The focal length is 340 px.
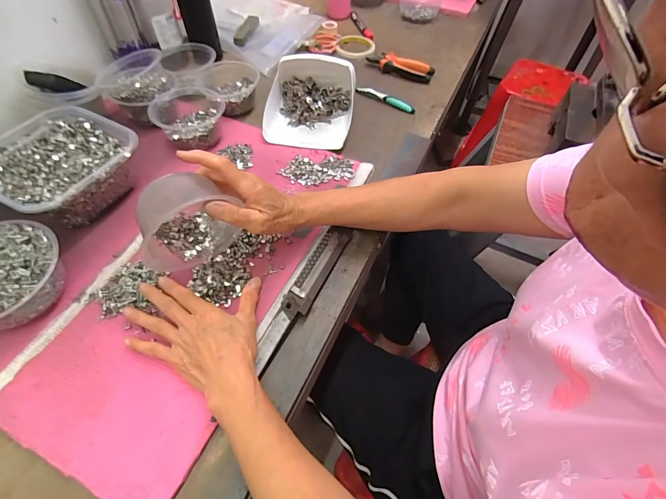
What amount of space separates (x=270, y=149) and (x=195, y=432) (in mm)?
431

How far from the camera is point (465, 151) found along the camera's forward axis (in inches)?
56.14

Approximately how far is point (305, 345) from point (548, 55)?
7.017 ft

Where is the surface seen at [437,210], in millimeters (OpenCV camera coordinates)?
(133, -49, 432)

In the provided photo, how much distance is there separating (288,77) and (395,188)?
0.371 meters

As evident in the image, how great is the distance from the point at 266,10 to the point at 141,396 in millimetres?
904

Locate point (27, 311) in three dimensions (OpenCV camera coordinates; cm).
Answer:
(-33.8, 6.9, 37.4)

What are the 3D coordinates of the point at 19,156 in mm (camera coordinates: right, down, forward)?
(-437, -130, 472)

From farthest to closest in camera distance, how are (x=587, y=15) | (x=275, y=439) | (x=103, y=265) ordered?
(x=587, y=15) > (x=103, y=265) > (x=275, y=439)

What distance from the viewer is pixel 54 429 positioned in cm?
33.4

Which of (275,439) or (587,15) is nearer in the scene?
(275,439)

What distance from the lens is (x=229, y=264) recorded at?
1.454 ft

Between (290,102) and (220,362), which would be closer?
(220,362)

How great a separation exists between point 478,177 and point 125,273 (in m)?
0.456

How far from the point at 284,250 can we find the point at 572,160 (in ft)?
1.113

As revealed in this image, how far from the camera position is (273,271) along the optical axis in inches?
17.60

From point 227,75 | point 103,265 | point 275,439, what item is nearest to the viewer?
point 275,439

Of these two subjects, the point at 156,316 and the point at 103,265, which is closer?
the point at 156,316

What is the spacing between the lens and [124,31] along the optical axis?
2.026 ft

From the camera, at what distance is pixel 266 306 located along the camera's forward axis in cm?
41.7

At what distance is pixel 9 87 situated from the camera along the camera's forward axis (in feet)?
1.737

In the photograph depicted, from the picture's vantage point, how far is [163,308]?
0.388 metres

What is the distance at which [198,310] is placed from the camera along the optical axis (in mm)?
383
